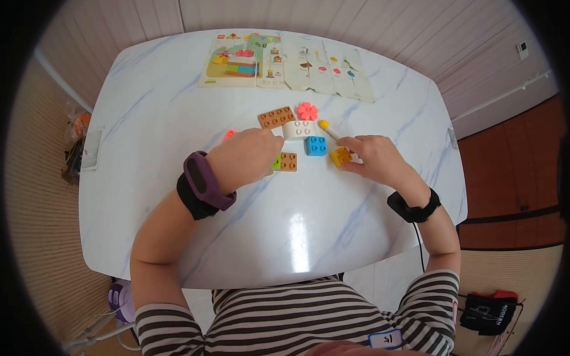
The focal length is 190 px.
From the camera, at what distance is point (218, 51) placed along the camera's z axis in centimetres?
33.9

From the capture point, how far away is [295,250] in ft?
0.992

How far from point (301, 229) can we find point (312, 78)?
32.0cm

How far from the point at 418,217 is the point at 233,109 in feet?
1.249

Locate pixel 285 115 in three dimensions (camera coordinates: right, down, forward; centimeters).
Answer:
(0.0, -11.6, 33.1)

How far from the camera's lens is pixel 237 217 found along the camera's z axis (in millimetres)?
295

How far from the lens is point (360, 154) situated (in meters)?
0.263

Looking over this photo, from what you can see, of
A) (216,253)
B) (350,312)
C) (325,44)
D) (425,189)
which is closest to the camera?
(350,312)

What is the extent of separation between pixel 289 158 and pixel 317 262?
0.192 meters

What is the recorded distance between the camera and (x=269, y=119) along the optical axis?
323mm

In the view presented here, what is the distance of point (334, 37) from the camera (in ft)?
1.439

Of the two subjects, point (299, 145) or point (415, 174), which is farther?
point (299, 145)

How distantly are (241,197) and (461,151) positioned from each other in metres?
1.775

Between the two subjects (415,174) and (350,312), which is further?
(415,174)

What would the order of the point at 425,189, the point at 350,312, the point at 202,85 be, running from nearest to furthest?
the point at 350,312
the point at 425,189
the point at 202,85

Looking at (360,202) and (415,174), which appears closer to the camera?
(415,174)

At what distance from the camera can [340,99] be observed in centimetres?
37.7

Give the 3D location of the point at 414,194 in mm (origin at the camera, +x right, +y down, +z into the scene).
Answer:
(197, 25, 233)

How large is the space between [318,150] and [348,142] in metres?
0.057

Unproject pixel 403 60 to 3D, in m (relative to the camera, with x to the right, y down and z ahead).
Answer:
(0.454, -0.453, 0.497)

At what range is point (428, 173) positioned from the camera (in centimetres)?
40.9

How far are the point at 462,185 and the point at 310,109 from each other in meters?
0.646

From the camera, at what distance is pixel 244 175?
0.202m
